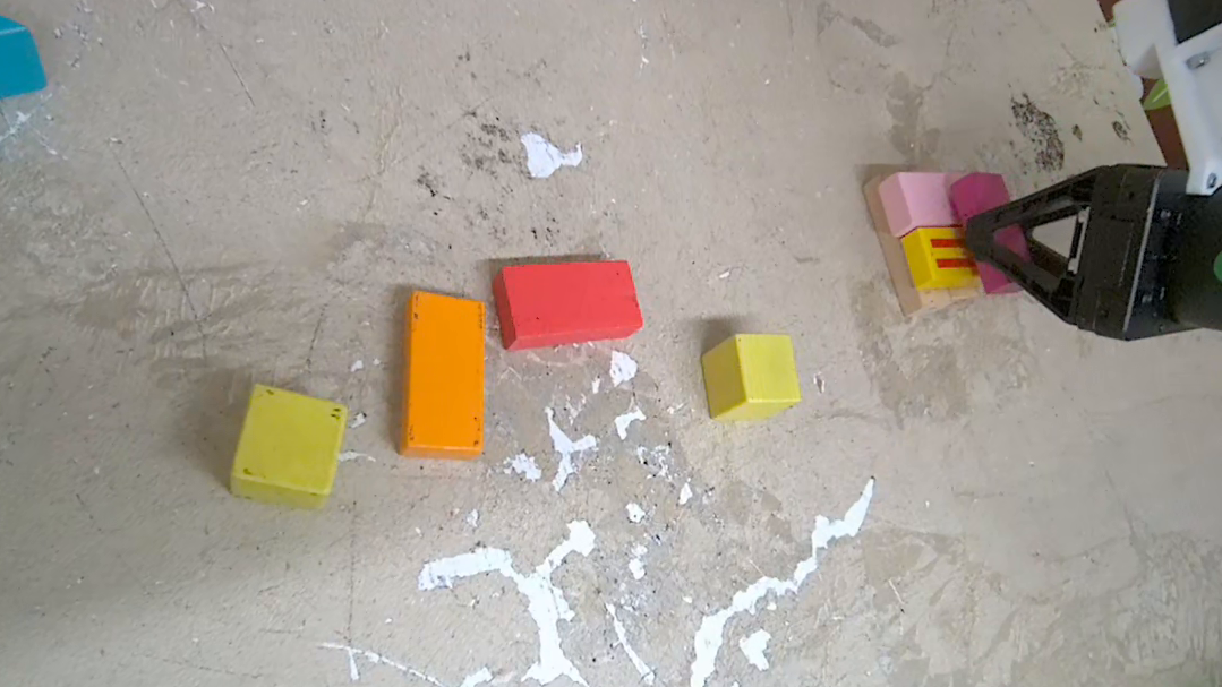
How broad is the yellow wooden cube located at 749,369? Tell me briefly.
I'd estimate 4.0 cm.
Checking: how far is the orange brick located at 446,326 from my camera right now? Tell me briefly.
Roughly 29.0 cm.
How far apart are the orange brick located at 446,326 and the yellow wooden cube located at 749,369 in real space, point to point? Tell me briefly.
12.8 cm or so.
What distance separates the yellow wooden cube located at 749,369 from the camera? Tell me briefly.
Estimated at 32.9 cm.
